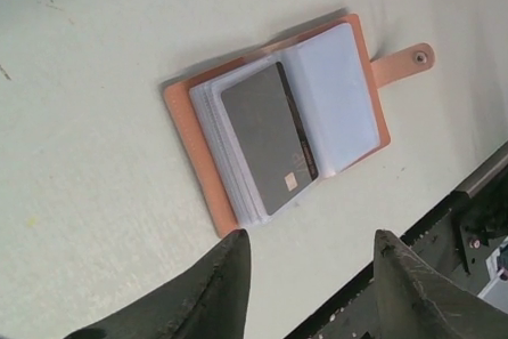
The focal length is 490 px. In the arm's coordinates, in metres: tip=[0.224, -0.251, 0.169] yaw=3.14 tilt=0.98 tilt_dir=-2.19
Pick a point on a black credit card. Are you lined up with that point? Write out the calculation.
Black credit card: pixel (257, 99)
Spot straight below the gripper: (124, 183)
Gap right in the image ≈ 0.077 m
Gap up in the image ≈ 0.046 m
Image right, in the arm's axes = (cos(yaw), sin(yaw)) = (cos(3.14), sin(3.14)) = (-1.000, 0.002)
Image up, in the arm's axes = (-sin(yaw), cos(yaw)) = (-0.002, -1.000)
Move = gap right × image right + gap up × image up = 0.077 × (-1.000, 0.002) + 0.046 × (-0.002, -1.000) = (-0.077, -0.046) m
Goal = tip + move = (0.224, -0.251) + (-0.077, -0.046) = (0.147, -0.297) m
Distance to move = √((-0.077)² + (-0.046)²) = 0.090 m
Lined up (within 0.02 m)? 0.090 ≥ 0.02, so no
